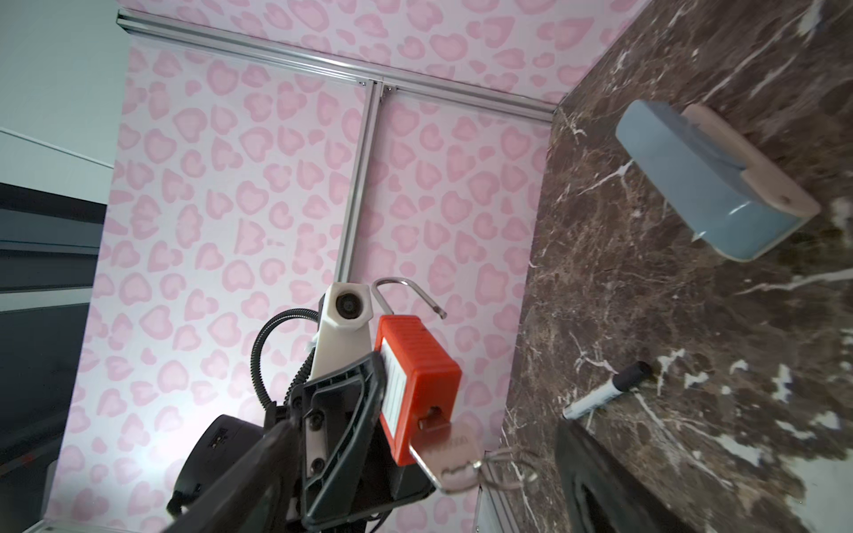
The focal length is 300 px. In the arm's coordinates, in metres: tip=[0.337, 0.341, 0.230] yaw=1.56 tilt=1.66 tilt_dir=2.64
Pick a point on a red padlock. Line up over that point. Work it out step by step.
Red padlock: at (418, 383)
Spot straight below the gripper: right of the picture
Offset right in the picture ≈ 0.012 m (measured in the arm's xy plane; from this camera angle, the point appears left of the landing spot)
Offset up in the picture ≈ 0.011 m
Picture right, in the arm's axes = (cos(yaw), sin(yaw)) = (cos(1.56), sin(1.56)) = (0.011, 1.000)
Picture up, in the arm's axes = (-sin(yaw), cos(yaw)) = (-1.000, 0.011)
Move = offset right * picture right + offset up * picture up = 0.012 * (0.011, 1.000) + 0.011 * (-1.000, 0.011) = (-0.011, 0.012) m
Target = tip + move = (0.337, 0.341) + (-0.011, 0.012) = (0.326, 0.353) m
Length of the move = sqrt((-0.011)^2 + 0.012^2) = 0.016 m
Lined up before the move (within 0.02 m)? 0.016 < 0.02, so yes
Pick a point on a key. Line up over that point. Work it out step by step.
Key: at (450, 450)
Spot straight below the gripper: right of the picture
Offset right in the picture ≈ -0.005 m
Offset up in the picture ≈ 0.008 m
Picture right, in the arm's axes = (cos(yaw), sin(yaw)) = (cos(1.56), sin(1.56)) = (0.011, 1.000)
Picture up, in the arm's axes = (-sin(yaw), cos(yaw)) = (-1.000, 0.011)
Move = offset right * picture right + offset up * picture up = -0.005 * (0.011, 1.000) + 0.008 * (-1.000, 0.011) = (-0.008, -0.005) m
Target = tip + move = (0.337, 0.341) + (-0.008, -0.005) = (0.329, 0.336) m
Length of the move = sqrt((-0.008)^2 + (-0.005)^2) = 0.009 m
Lined up before the move (within 0.02 m)? 0.009 < 0.02, so yes
